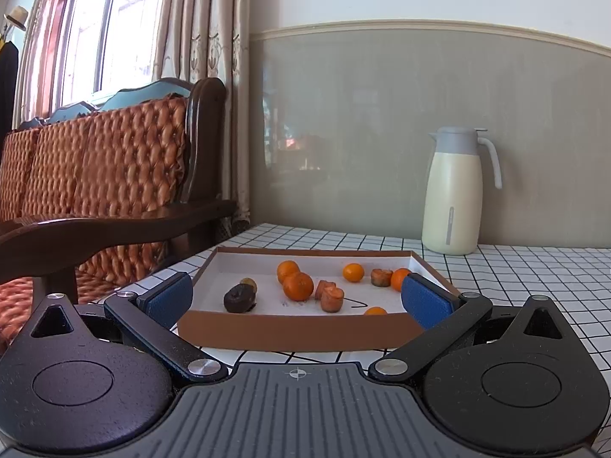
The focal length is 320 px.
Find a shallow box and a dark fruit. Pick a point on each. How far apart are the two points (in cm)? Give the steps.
Shallow box: pixel (294, 332), depth ≈ 30.7 cm
Dark fruit: pixel (240, 298), depth ≈ 38.3 cm
Difference across the image ≈ 7.0 cm
Depth difference = 38.3 − 30.7 = 7.6 cm
Total distance = √(difference across the image² + depth difference²) = √(7.0² + 7.6²) = 10.3 cm
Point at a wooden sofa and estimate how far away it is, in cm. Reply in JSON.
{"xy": [98, 177], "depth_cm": 85.6}
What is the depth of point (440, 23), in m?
0.688
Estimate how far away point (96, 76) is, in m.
1.272
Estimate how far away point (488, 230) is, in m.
0.710
